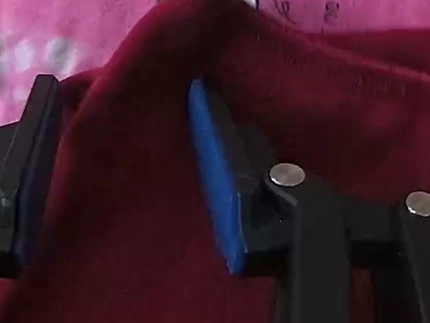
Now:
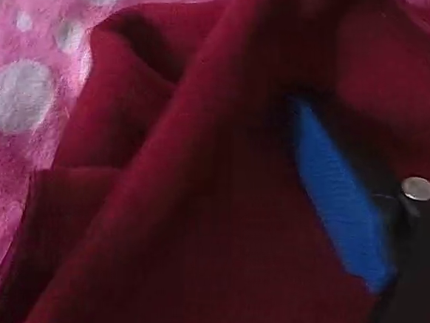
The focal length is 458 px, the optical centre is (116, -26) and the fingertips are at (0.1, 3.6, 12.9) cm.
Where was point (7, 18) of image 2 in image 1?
[7, 91]
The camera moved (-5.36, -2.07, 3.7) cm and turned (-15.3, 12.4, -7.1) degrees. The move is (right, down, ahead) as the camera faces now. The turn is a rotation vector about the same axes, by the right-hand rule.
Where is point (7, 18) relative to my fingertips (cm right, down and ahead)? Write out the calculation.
In image 1: (7, 91)
Lens distortion: small
Without the rotation = (7, 91) rotated by (15.3, -12.4, 7.1) degrees = (-108, -51)
Disparity in x = -108 - 7 = -115 px
Pixels from centre = -108 - 116 = -224 px
Depth = (focal length * move right - pixels from centre * move ahead) / disparity = (458 * (-5.36) - (-224) * 3.7) / (-115) = (-2454.88 - (-828.8)) / (-115) = -1626.08 / (-115) = 14.1 cm
Right of the camera: about -3.5 cm
Down from the camera: about 1.4 cm
Offset = (right, down, depth) - fingertips = (-3.5, 1.4, 14.1) - (0.1, 3.6, 12.9) = (-3.6, -2.2, 1.2) cm
Would the fingertips close on that exact spot? no
